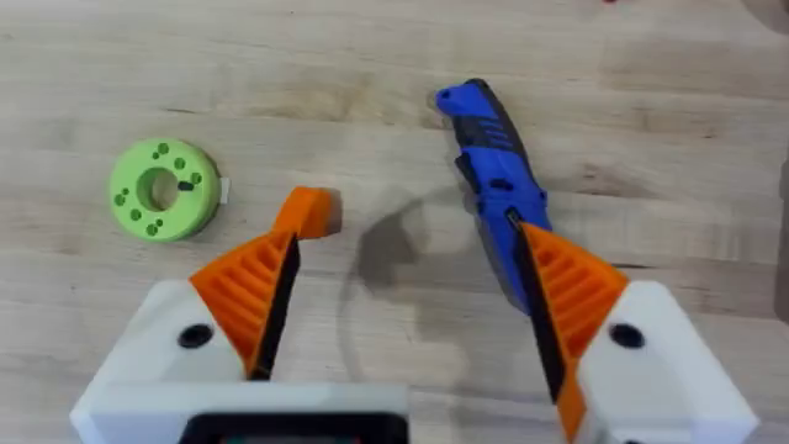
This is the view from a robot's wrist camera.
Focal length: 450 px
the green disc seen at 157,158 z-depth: 38.4 cm
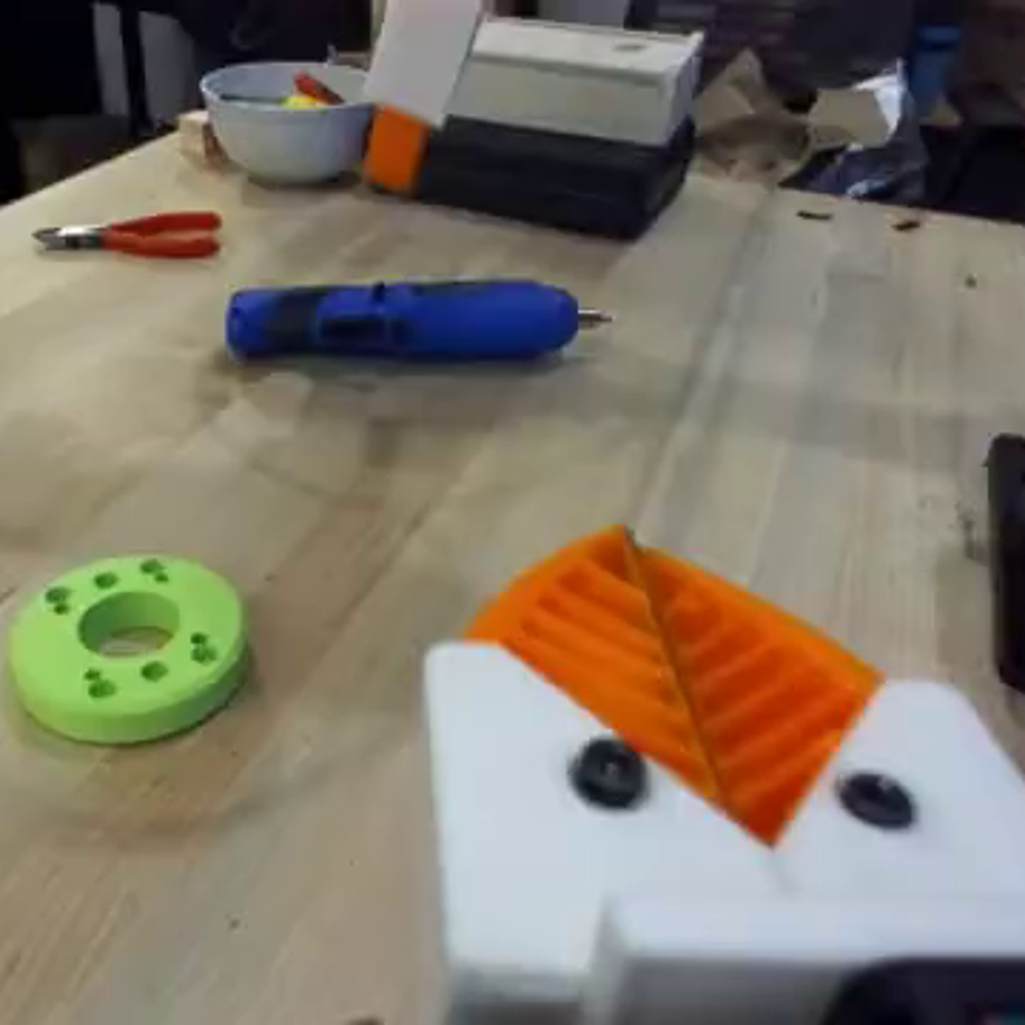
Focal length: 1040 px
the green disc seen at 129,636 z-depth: 41.1 cm
